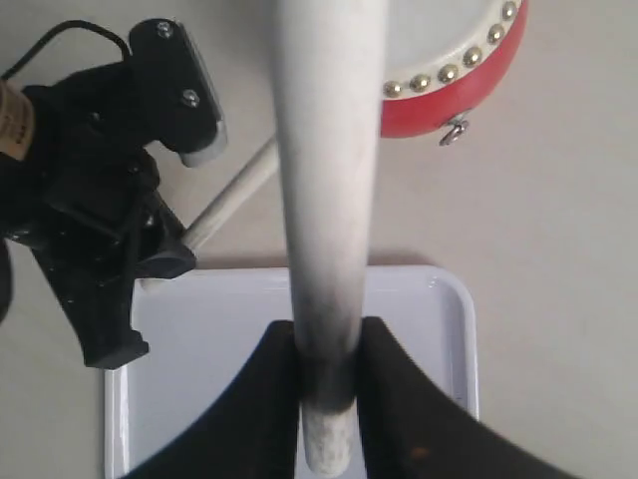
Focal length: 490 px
<question>Estimate the distance from the camera to pixel (133, 267). In centimetres, please.</question>
<answer>24.0</answer>
<question>dist pixel (489, 288) to pixel (65, 371), in centimetres?</question>
<answer>31.9</answer>
<question>Distance from camera: which is greater, pixel (489, 288) or pixel (104, 463)?</question>
<answer>pixel (104, 463)</answer>
<question>How far does pixel (430, 264) lie from the point of view of this shot, in centimetres?</question>
<answer>32.8</answer>
<question>Pixel (88, 419) further away than pixel (164, 26)?</question>
<answer>Yes.</answer>
